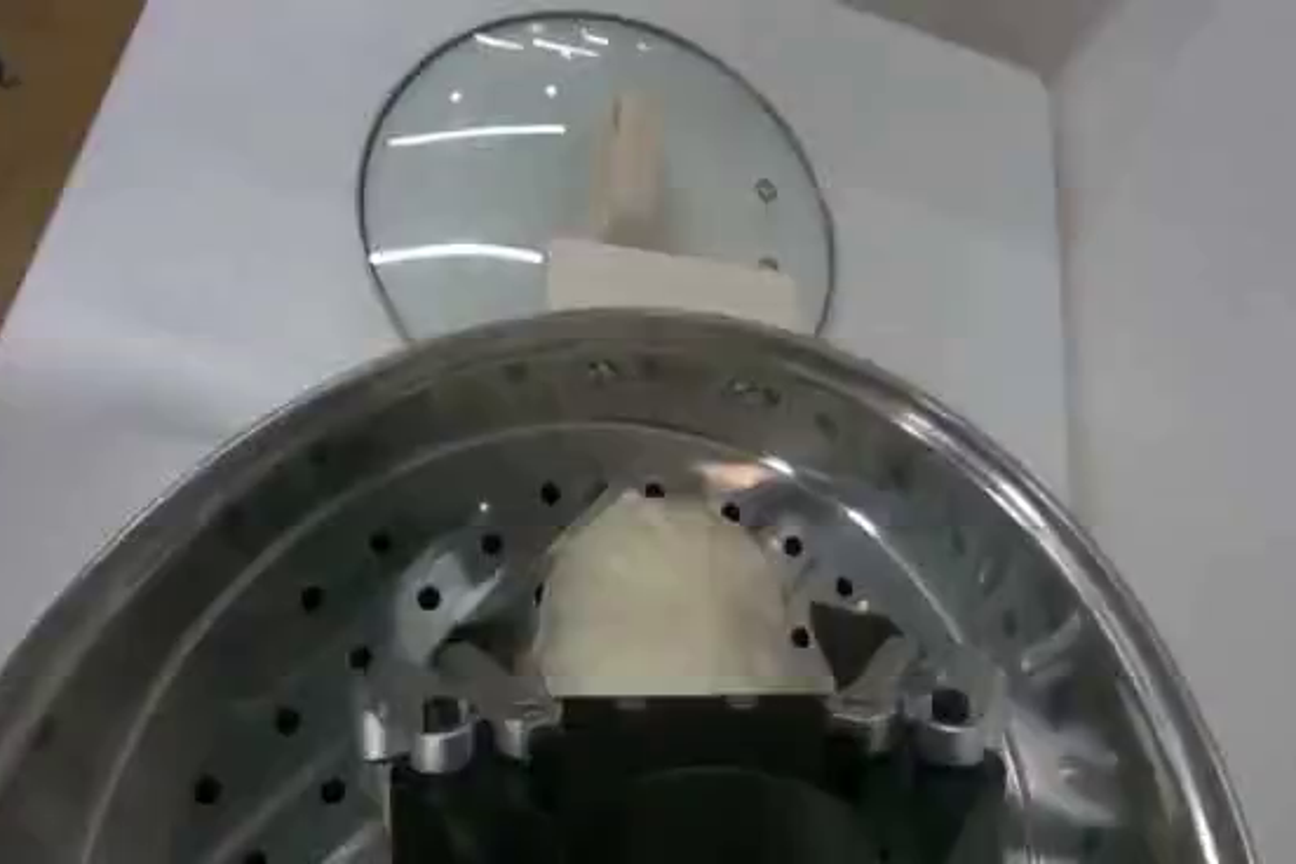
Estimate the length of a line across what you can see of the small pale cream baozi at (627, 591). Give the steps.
True size ≈ 6.6 cm
Opposite edges: (542, 593), (784, 590)
Size in pixels = √((784 - 542)² + (593 - 590)²) = 242 px
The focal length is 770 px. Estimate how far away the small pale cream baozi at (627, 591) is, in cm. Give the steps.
Distance from the camera = focal length · true size / size in pixels = 770 · 6.6 / 242 = 21.0 cm
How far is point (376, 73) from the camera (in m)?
0.44
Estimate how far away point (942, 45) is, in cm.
56.7
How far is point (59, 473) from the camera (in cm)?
34.7
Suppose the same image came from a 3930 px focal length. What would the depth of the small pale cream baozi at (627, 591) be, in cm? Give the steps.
Distance from the camera = focal length · true size / size in pixels = 3930 · 6.6 / 242 = 107.2 cm
